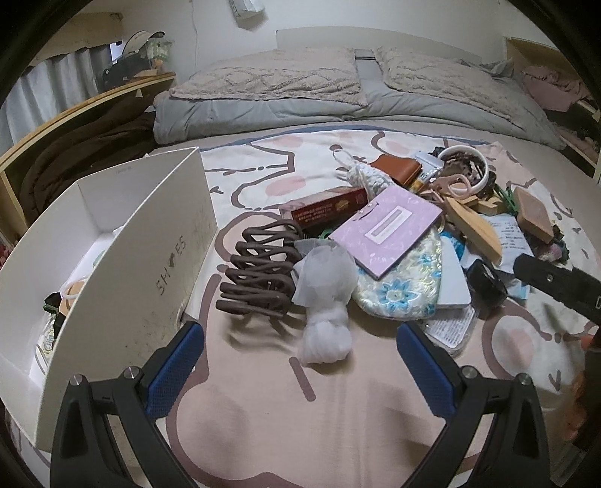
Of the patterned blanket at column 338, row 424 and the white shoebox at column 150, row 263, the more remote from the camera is the white shoebox.
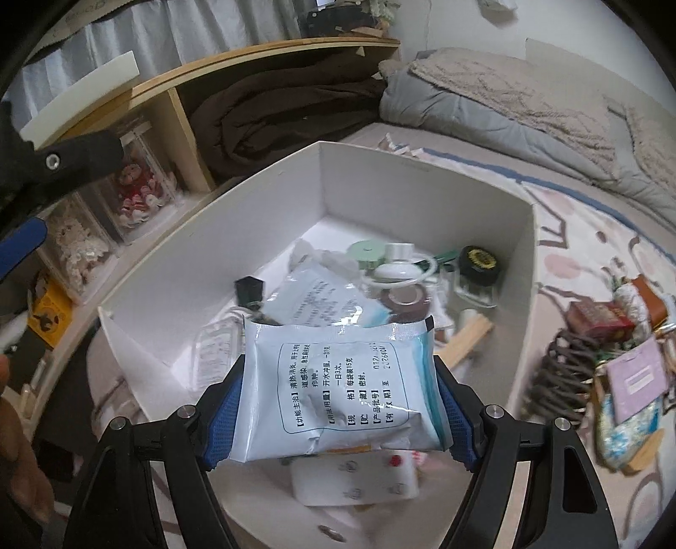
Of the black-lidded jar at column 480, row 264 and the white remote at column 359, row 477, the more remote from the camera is the black-lidded jar.
